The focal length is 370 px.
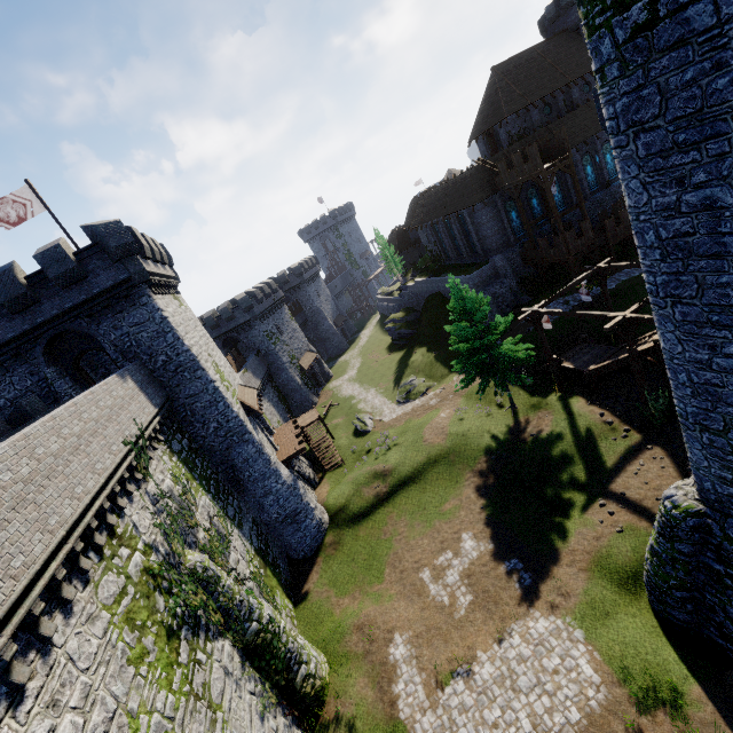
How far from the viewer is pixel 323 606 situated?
20953 millimetres

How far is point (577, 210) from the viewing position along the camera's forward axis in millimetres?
40969

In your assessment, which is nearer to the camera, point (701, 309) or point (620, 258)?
point (701, 309)

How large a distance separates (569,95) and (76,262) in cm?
5122

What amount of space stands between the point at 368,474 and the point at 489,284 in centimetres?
2381

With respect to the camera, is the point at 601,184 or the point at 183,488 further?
the point at 601,184

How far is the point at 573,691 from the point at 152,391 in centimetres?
2206

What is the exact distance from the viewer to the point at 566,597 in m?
15.1

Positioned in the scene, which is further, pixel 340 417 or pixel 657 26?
pixel 340 417

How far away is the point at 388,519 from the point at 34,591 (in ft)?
65.5

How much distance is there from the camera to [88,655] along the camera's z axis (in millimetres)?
8508

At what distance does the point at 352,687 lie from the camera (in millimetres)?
15758

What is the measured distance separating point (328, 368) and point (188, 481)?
1586 inches

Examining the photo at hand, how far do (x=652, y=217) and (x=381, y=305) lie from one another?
6135 cm

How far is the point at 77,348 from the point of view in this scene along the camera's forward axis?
2067cm

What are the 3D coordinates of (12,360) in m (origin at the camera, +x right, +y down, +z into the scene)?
(-18.35, -0.33, 18.97)

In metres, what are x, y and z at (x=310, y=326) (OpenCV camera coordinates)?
(-10.14, -7.21, 66.88)

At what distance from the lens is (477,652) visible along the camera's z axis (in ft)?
49.0

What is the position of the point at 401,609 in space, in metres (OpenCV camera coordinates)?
(1.73, 12.06, 18.16)

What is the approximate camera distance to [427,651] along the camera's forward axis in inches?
623

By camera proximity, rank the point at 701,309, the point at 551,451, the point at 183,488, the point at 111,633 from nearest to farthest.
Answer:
the point at 701,309
the point at 111,633
the point at 183,488
the point at 551,451

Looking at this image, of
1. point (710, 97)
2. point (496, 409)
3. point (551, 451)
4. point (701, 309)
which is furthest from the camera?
point (496, 409)

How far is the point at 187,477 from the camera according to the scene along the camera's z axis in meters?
18.6
